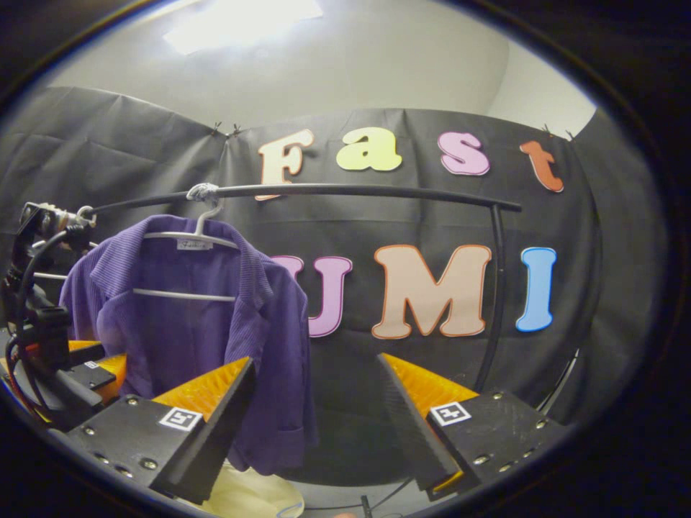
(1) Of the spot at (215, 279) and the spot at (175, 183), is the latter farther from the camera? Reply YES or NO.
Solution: YES
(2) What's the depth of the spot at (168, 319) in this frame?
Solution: about 247 mm
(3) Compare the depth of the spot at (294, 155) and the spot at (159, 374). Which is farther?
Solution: the spot at (294, 155)
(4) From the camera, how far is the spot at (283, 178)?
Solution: about 812 mm
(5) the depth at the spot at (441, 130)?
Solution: about 702 mm
